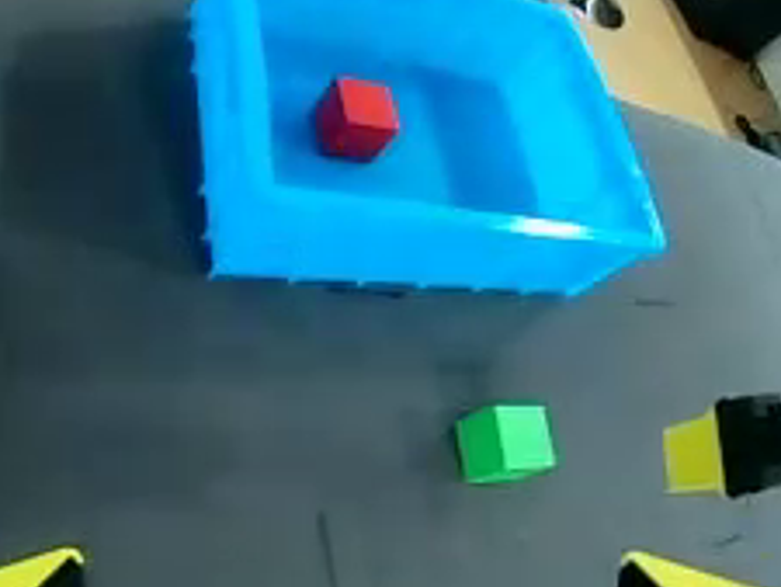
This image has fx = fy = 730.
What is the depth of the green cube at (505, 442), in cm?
32.5
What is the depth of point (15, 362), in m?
0.251
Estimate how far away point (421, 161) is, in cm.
39.1
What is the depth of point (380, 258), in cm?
31.4
